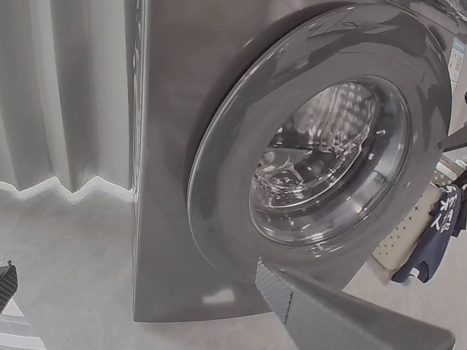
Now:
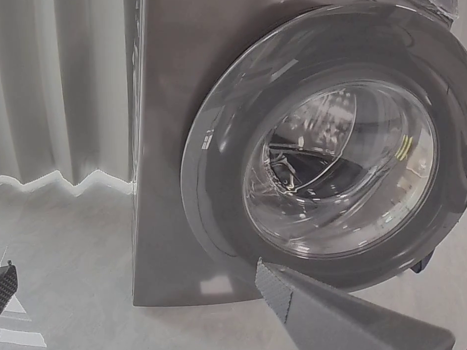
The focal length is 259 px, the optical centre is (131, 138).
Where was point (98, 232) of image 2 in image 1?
[97, 242]
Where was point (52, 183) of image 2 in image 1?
[49, 190]
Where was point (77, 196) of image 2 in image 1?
[76, 204]
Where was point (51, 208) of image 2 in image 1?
[49, 216]
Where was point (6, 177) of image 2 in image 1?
[2, 183]
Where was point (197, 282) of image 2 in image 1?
[200, 295]
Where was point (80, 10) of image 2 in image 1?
[78, 10]
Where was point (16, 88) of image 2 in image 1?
[11, 92]
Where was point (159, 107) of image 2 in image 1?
[163, 120]
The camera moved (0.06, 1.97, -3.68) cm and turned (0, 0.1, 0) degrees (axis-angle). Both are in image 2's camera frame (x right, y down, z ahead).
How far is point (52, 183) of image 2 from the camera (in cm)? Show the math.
Match in image 1: (49, 190)
Lens distortion: small
With the camera's turn undone = (49, 190) rotated by (0, -0.1, 0) degrees = (49, 190)
Parallax in y = 190 - 183 = 7 px, too small to triangulate
Estimated depth ~ 105.5 cm
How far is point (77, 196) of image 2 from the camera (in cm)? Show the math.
Match in image 1: (76, 204)
Lens distortion: small
With the camera's turn undone = (76, 204) rotated by (0, -0.1, 0) degrees = (76, 204)
Parallax in y = 204 - 196 = 8 px, too small to triangulate
Estimated depth ~ 99.1 cm
